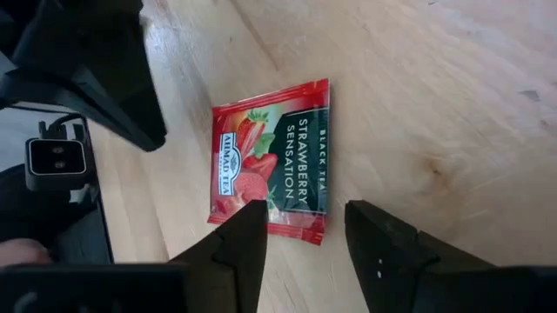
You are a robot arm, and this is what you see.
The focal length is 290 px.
Question: What movement along the gripper's own three axes takes its tips to the red strawberry sachet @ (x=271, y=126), in centimetres? Reply in plain English.
Answer: 1.5cm left, 2.3cm up and 3.3cm forward in the hand's frame.

